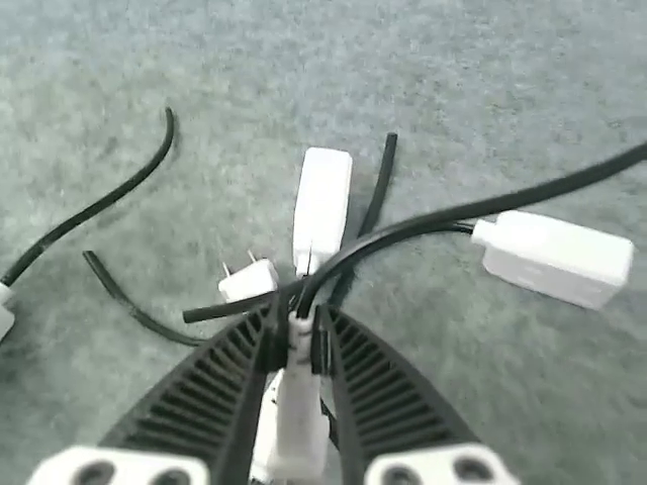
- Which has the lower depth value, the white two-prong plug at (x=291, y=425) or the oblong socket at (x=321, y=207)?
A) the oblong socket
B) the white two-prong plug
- B
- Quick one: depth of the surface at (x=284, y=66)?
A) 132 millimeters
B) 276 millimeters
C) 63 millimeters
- B
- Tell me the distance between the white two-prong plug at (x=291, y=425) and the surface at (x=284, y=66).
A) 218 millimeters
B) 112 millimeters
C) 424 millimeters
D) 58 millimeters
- A
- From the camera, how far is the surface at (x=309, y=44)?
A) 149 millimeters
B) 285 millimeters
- B
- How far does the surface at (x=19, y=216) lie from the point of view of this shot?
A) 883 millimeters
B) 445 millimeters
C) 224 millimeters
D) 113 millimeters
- C
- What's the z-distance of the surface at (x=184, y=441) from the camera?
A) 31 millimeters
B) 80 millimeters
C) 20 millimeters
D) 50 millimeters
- B
